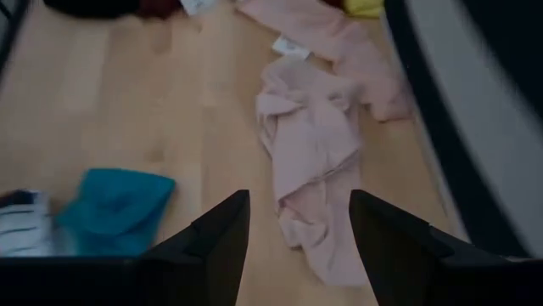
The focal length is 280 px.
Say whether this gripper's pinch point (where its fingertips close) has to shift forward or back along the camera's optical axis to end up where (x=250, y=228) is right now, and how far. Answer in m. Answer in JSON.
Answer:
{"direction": "forward", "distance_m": 0.164}

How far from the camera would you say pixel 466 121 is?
0.756ft

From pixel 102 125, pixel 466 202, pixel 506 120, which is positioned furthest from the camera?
pixel 102 125

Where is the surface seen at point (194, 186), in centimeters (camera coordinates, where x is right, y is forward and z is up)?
(-8.4, 29.0, -3.4)

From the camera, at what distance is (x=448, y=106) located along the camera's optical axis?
0.832ft

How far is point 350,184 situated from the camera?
29.7 centimetres

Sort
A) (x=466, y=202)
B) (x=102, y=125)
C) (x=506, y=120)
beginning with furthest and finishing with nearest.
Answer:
1. (x=102, y=125)
2. (x=466, y=202)
3. (x=506, y=120)

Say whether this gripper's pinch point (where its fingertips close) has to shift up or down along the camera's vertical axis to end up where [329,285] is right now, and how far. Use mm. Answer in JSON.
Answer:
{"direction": "down", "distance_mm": 103}

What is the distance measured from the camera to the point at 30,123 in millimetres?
313

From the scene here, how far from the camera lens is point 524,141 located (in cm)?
17.5

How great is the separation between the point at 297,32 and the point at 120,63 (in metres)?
0.241

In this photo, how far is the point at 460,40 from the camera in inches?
8.51

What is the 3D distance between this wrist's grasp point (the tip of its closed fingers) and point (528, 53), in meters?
0.166

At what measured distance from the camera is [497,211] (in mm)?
213

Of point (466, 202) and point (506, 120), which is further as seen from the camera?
point (466, 202)

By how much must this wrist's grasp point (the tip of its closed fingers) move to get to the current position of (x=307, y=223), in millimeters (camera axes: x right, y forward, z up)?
(23, 170, -51)

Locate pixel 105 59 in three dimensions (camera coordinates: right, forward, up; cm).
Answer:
(-22.1, 35.6, 12.5)

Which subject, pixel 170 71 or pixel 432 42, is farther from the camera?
pixel 170 71

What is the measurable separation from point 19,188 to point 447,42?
0.434m

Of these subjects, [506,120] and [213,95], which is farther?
[213,95]

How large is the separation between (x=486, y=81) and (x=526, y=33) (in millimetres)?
42

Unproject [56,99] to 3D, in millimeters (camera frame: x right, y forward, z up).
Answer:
(-262, 327, 66)

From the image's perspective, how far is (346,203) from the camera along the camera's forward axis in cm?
28.8

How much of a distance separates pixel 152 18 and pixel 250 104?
0.205 m

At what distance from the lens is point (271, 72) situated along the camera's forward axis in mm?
356

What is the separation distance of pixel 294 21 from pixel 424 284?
0.398 meters

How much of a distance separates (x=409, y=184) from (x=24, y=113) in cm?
44.8
